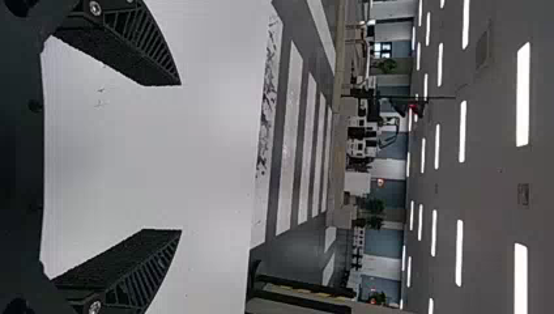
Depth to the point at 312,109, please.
15.0 ft.

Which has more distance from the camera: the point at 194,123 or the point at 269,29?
The point at 269,29.

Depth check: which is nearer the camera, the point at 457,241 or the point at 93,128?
The point at 93,128.

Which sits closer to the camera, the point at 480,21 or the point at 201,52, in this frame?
The point at 201,52.

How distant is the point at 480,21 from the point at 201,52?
21.1 ft.

